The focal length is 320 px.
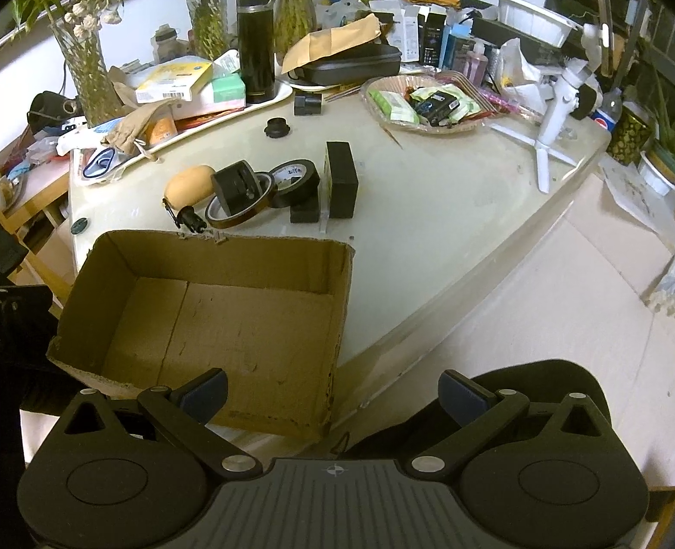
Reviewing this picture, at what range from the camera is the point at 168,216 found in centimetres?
36.7

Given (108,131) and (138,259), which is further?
(108,131)

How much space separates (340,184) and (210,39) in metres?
0.495

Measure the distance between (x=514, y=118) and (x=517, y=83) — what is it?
3.47 inches

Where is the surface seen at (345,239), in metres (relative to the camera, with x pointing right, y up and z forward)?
(0.009, 0.038, 0.351)

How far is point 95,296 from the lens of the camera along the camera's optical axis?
237 millimetres

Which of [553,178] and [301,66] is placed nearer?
[553,178]

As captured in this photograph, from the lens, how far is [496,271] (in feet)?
1.203

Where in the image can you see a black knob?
(277, 127)

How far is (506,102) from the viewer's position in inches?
22.25

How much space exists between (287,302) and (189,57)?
1.860 feet

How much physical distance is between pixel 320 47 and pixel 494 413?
2.093 feet

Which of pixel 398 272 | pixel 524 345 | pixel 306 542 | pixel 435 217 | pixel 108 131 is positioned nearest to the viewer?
pixel 306 542

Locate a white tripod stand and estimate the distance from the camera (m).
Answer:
(554,120), 0.421 m

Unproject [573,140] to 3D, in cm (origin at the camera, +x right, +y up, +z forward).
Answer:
(59.3, 35.0, 60.3)

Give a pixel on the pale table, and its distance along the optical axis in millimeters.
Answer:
(425,219), 378 millimeters

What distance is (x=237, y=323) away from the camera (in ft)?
0.909

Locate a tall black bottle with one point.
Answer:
[256,51]

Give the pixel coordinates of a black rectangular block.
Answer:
(341, 180)

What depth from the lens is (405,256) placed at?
1.125 feet

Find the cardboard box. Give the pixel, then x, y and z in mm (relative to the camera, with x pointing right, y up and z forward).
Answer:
(253, 331), at (-74, -49, 273)

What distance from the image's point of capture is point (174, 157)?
1.451 feet

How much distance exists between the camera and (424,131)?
48.6cm
